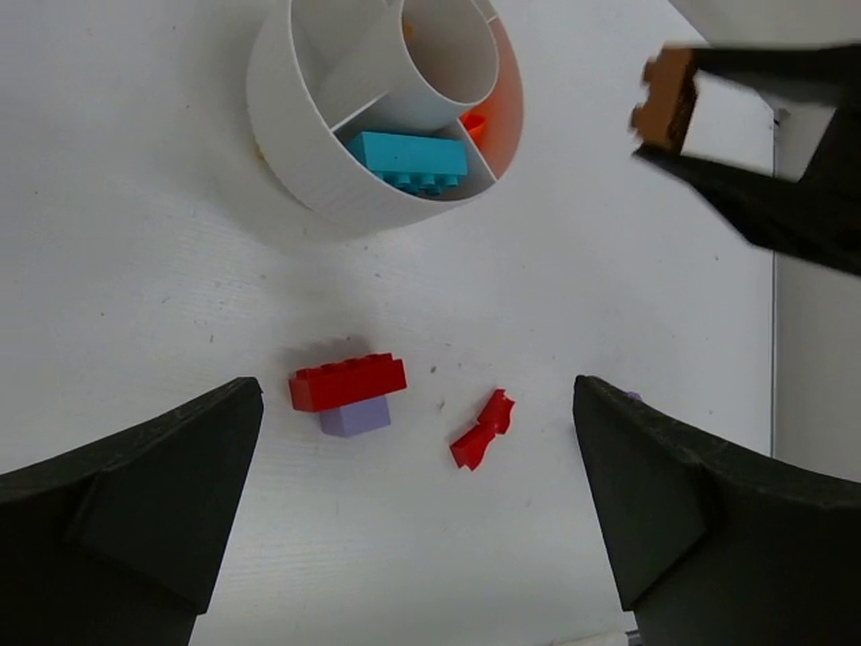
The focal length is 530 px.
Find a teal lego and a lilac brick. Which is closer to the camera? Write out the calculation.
Teal lego: at (420, 164), depth ≈ 27.4 cm
Lilac brick: at (366, 416), depth ≈ 31.4 cm
Compare the depths: 27.4 < 31.4
Answer: teal lego
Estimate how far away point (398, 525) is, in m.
0.36
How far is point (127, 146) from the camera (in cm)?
27.5
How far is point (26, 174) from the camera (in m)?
0.25
